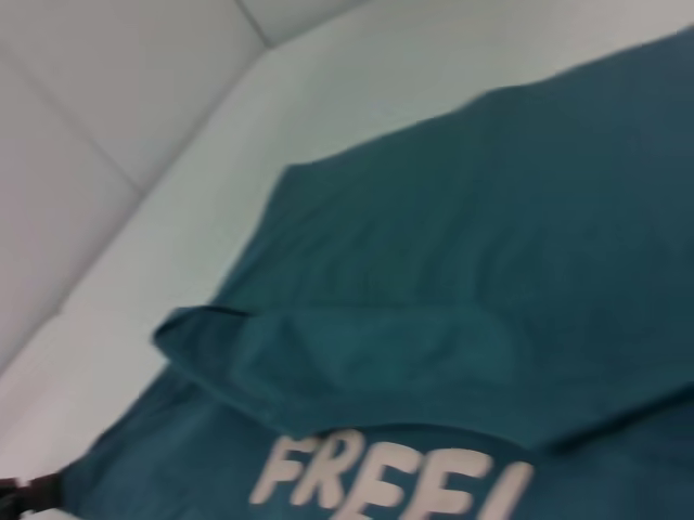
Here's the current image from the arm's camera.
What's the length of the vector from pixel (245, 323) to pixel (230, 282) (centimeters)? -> 8.4 centimeters
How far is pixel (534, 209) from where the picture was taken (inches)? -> 17.0 inches
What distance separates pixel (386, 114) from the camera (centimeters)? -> 68.3 centimeters
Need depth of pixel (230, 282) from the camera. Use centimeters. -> 61.6 centimeters
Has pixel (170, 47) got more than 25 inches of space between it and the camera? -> yes
